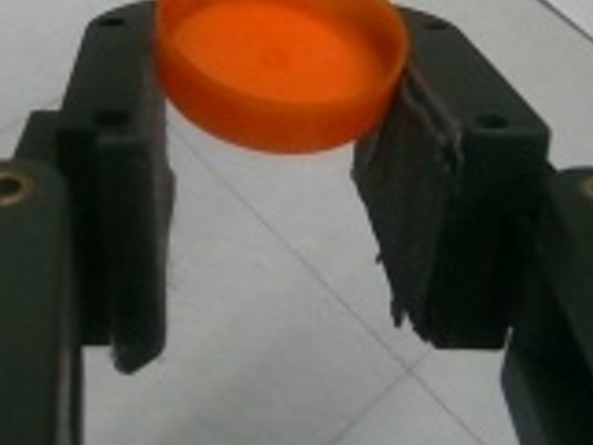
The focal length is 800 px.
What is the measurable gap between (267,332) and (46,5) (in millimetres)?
97

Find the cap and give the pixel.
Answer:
[278, 49]

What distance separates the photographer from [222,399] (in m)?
0.148

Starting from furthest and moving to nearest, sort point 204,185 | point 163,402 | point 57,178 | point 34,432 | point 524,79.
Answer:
point 524,79 > point 204,185 > point 163,402 > point 57,178 > point 34,432

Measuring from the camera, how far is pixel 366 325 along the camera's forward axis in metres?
0.160

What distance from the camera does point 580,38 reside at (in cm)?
21.0

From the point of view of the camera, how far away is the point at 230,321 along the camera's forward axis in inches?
6.12

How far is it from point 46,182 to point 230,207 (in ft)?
0.301

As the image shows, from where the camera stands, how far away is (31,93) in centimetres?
17.3

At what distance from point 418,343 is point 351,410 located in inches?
0.76

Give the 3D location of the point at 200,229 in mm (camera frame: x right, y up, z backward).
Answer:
(-20, -1, -164)

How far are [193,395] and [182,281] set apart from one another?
23 mm

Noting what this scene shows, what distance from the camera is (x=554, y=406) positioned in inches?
3.25

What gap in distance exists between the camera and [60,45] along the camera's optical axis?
0.181 metres

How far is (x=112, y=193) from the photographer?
0.081 meters

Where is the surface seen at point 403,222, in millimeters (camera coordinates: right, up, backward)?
(12, 0, -98)

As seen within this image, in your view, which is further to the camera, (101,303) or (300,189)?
(300,189)

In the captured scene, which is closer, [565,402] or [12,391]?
[12,391]
